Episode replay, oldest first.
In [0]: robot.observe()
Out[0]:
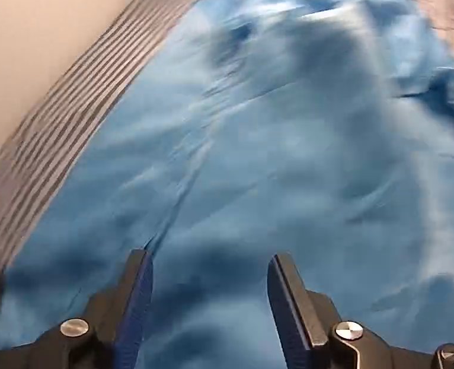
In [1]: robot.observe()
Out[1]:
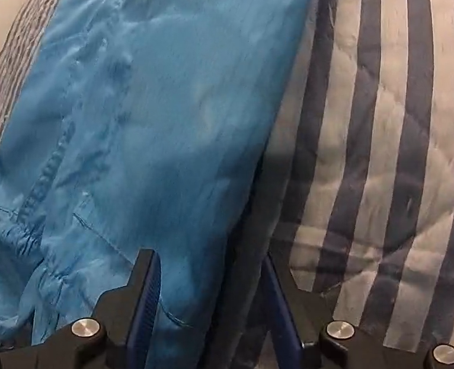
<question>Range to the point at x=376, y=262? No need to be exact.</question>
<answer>0.12m</answer>
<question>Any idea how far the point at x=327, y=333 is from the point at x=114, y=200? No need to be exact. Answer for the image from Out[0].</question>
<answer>0.28m</answer>
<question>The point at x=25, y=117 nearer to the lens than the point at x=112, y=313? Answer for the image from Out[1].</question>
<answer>nope</answer>
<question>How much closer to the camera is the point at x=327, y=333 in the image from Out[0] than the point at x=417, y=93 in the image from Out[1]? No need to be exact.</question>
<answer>0.03m</answer>
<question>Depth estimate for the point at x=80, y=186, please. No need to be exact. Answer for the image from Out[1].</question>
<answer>0.20m</answer>
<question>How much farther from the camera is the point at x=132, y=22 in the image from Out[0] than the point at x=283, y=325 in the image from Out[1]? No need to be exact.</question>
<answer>0.46m</answer>
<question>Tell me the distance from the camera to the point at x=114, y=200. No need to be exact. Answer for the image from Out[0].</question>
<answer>0.33m</answer>
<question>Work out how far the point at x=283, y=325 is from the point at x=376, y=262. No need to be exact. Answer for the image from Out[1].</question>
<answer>0.05m</answer>
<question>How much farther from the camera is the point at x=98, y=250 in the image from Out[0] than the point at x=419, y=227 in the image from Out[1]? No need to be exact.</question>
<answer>0.20m</answer>
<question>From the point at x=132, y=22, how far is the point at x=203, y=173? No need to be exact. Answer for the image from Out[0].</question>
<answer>0.38m</answer>
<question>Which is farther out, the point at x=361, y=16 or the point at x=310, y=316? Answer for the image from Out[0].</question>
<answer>the point at x=361, y=16</answer>
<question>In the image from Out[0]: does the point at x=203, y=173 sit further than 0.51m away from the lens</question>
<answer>nope</answer>
